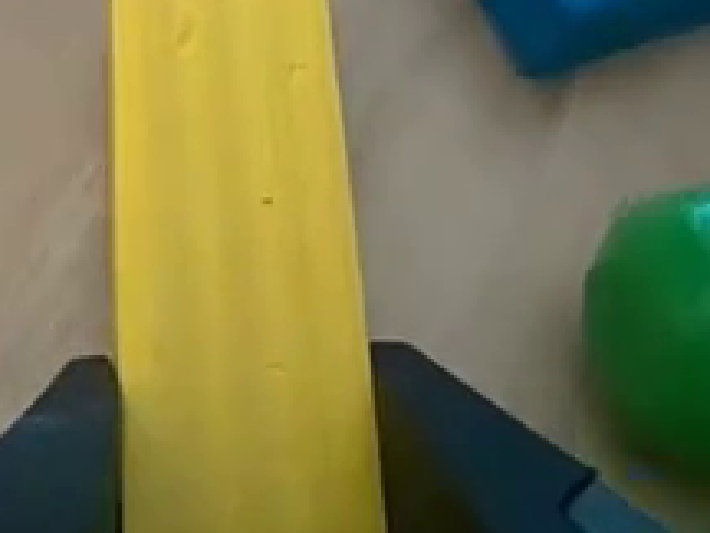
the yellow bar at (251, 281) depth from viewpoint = 10.1 centimetres
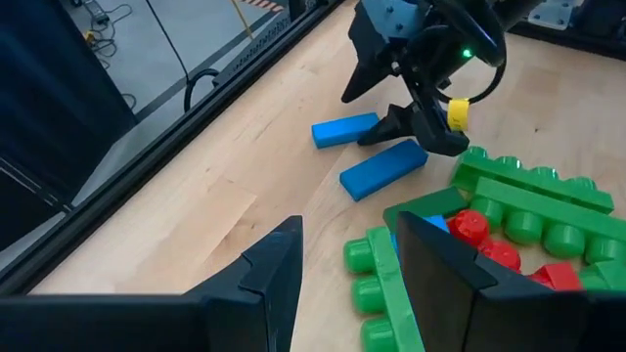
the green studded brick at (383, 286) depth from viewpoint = 23.3 centimetres
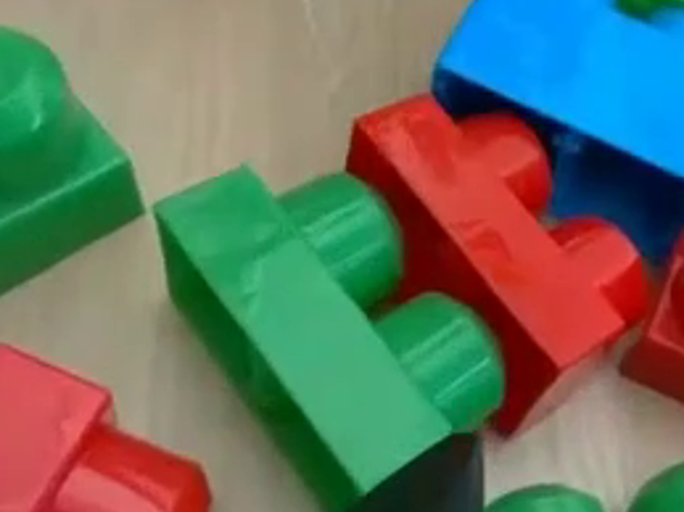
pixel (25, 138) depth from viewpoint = 16.4 centimetres
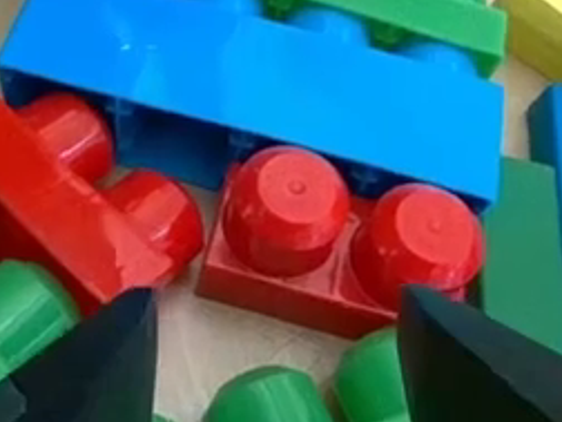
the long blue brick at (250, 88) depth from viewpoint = 18.1 centimetres
